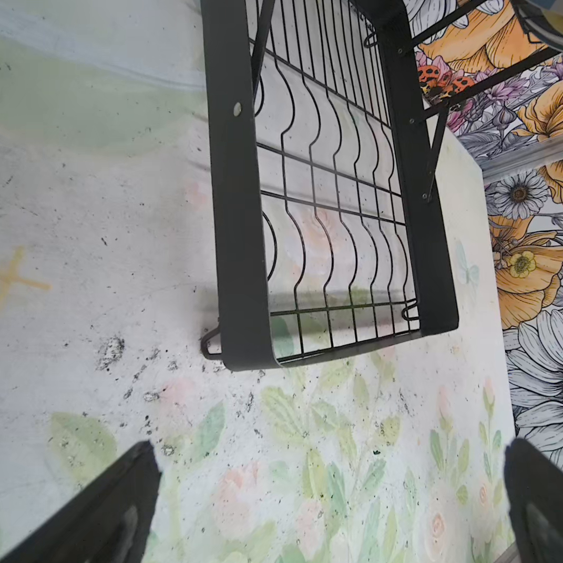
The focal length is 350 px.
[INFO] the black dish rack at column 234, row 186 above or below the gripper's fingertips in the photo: Above.
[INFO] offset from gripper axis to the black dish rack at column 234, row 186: Left by 59 millimetres, up by 28 millimetres.
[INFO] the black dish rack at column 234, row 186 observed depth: 220 millimetres.
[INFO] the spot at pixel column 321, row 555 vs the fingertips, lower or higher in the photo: Lower.
